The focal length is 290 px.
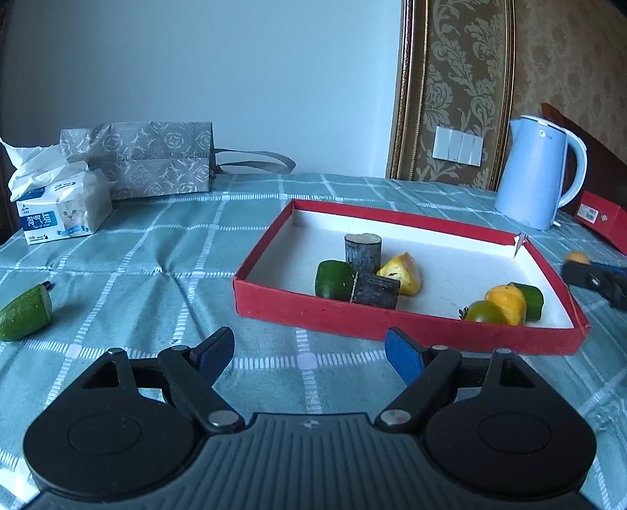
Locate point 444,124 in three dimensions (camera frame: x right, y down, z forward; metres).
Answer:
(0.363, -0.369, 0.671)

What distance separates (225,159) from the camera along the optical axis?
0.543 m

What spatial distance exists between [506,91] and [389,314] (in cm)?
88.9

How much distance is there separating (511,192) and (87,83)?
1090mm

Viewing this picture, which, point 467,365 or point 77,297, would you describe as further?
point 77,297

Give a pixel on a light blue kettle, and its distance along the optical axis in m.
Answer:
(539, 175), 0.451 m

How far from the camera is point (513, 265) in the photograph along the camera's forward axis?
1.046 feet

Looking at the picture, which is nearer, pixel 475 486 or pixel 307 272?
pixel 475 486

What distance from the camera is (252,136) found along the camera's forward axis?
67.7 centimetres

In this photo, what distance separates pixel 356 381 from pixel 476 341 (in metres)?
0.097

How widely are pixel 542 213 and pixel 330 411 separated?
61.0 cm

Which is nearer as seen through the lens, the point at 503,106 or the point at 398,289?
the point at 398,289

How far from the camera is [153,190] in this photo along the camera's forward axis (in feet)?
1.354

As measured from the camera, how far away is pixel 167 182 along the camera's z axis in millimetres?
422

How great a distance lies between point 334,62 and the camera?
60.4 cm

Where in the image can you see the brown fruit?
(577,257)

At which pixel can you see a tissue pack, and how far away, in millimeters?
(63, 208), 277 millimeters

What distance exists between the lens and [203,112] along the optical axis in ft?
2.054

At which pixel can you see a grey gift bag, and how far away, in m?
[153,157], 0.410 m

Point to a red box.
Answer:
(602, 220)

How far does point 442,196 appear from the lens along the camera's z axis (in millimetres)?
567

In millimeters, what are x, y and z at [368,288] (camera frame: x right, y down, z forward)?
(41, 19, 205)

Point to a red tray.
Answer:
[392,320]
